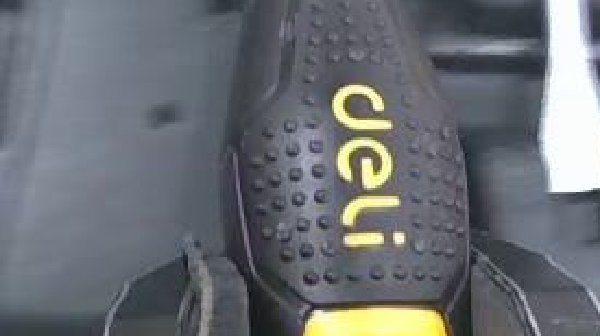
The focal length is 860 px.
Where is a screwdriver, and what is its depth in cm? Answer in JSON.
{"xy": [345, 190], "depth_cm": 8.5}
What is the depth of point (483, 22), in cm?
13.3
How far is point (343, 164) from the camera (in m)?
0.09
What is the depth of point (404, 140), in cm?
8.8
